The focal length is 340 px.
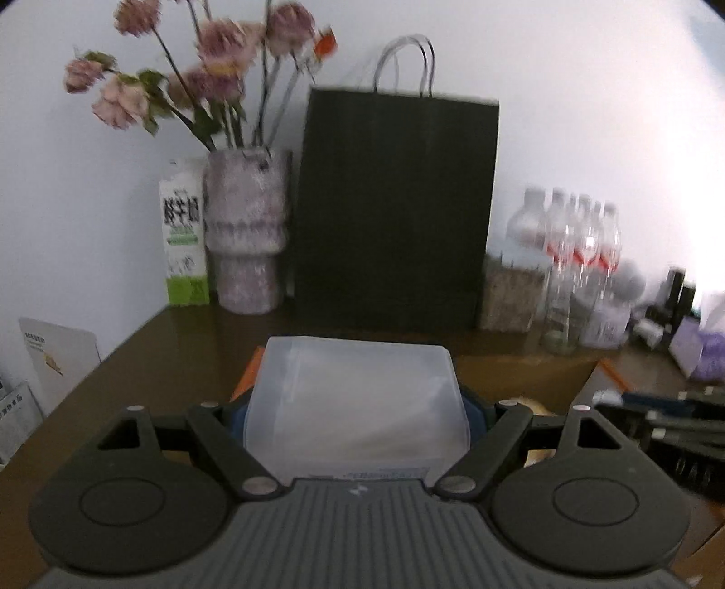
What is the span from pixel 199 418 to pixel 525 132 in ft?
1.944

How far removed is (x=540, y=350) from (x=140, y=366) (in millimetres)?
537

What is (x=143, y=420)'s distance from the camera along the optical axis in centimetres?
7.8

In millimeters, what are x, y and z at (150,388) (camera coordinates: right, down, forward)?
(-228, 92, 309)

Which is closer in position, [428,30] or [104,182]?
[428,30]

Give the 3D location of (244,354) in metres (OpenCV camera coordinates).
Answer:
(-0.141, 0.062, 0.392)

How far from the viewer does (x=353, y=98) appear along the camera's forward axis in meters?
0.380

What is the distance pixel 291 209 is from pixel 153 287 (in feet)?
1.199

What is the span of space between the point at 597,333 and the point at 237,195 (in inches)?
22.81

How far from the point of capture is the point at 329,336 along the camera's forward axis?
0.456 m

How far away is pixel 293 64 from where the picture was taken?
1.443ft

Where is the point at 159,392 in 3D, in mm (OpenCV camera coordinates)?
(-212, 95, 305)

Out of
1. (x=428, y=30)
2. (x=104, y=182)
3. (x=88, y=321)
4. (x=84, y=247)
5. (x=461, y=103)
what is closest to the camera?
(x=461, y=103)

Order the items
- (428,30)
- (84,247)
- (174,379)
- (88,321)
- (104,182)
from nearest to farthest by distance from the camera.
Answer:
1. (174,379)
2. (428,30)
3. (104,182)
4. (84,247)
5. (88,321)

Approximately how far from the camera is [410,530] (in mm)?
46

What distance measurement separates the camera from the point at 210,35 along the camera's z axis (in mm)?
249

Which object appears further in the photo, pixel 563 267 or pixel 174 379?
pixel 563 267

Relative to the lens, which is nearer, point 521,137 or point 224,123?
point 224,123

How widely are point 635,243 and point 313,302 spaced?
645 mm

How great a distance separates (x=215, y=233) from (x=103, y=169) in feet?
1.241

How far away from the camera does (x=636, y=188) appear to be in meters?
0.476

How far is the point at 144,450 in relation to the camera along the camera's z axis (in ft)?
0.207

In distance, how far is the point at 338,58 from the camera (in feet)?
1.431
